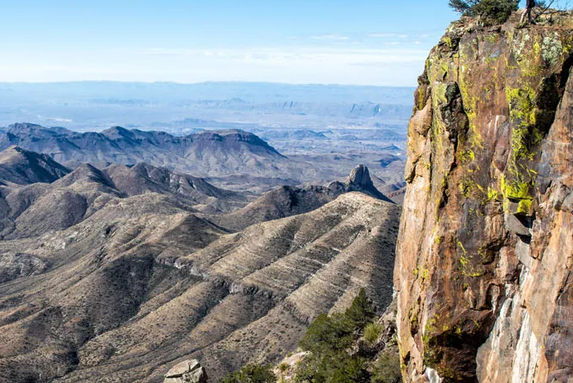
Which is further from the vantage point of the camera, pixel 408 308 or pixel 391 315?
pixel 391 315

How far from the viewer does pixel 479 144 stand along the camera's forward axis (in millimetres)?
25294

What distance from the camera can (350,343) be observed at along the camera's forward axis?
142 feet

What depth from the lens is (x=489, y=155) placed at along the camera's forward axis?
24850mm

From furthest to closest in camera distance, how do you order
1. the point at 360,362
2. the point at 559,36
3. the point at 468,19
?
the point at 360,362 > the point at 468,19 > the point at 559,36

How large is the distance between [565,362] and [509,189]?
695cm

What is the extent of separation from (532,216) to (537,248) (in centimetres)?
128

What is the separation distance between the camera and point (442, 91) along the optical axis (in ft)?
89.1

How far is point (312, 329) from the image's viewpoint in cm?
4630

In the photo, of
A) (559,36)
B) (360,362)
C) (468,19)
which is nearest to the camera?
(559,36)

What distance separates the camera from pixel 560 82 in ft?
73.5

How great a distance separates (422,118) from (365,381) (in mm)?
17578

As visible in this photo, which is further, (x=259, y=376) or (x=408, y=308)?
(x=259, y=376)

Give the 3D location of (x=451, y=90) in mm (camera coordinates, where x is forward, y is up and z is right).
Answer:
(26807, 4322, 7075)

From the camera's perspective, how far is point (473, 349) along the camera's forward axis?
26.4 m

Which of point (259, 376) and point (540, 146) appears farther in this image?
point (259, 376)

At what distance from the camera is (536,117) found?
75.5 ft

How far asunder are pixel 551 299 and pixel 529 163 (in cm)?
537

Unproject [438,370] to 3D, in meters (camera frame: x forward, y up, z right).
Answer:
(26.87, -8.34, 6.89)

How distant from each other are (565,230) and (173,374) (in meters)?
28.4

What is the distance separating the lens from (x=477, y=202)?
25466 mm

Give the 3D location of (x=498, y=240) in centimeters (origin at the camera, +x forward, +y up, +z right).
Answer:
(2497, -211, 861)

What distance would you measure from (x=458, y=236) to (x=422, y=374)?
758cm
